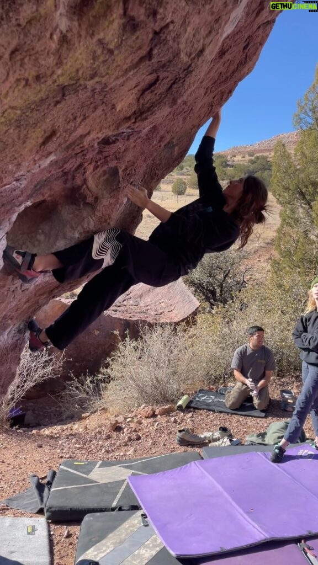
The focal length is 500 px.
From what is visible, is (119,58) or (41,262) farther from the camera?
(41,262)

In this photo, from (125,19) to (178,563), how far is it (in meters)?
3.51

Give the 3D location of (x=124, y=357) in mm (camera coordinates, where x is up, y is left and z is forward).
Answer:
(-1375, 630, 9125)

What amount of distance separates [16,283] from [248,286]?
11.3m

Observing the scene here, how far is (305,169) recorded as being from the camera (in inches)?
533

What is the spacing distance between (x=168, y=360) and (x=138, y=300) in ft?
10.5

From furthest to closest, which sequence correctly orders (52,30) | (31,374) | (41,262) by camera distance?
(31,374) > (41,262) > (52,30)

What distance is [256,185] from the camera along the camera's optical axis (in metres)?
3.32

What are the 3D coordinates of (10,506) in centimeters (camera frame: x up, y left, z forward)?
(-214, 142, 477)

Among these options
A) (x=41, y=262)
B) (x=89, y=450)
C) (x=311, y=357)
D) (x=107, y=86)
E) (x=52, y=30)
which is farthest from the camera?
(x=89, y=450)

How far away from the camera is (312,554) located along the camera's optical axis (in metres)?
3.63

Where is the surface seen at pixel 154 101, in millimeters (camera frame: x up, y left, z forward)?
(946, 22, 2609)

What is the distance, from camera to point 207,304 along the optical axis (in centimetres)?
1327

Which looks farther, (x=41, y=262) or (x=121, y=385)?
(x=121, y=385)

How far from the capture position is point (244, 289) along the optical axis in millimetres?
11836

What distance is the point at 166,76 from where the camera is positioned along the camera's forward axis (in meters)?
2.46

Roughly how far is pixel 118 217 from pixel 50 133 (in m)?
1.30

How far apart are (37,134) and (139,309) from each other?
873 cm

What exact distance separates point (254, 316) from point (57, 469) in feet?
17.0

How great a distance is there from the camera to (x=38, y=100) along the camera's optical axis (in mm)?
2076

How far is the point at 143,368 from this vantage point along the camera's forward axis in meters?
8.15

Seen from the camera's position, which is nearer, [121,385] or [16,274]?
[16,274]

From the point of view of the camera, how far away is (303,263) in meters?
13.2
